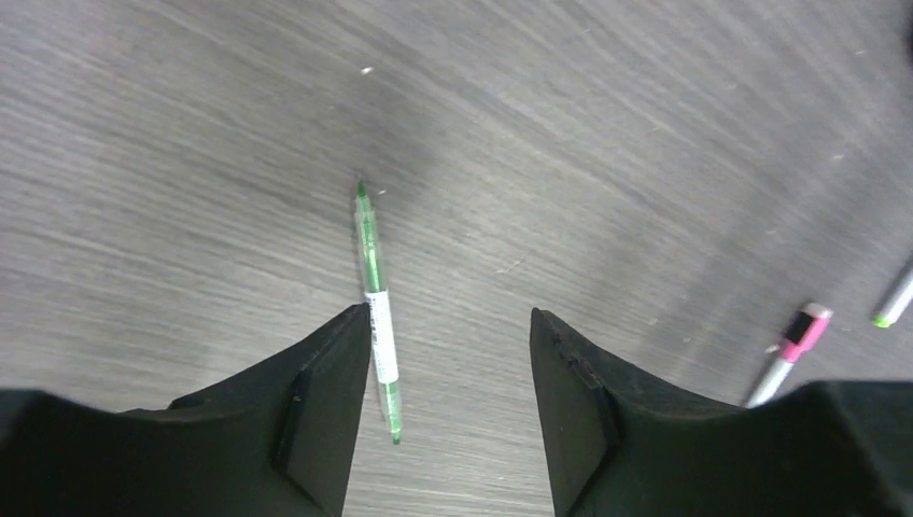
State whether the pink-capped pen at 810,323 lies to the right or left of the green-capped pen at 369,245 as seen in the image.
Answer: Right.
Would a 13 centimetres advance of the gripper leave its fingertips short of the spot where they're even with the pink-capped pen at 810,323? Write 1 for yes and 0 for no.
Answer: 0
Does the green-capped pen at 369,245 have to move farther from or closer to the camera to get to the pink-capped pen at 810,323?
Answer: Farther.
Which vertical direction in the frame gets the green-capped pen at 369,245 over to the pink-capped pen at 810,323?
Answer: Down.
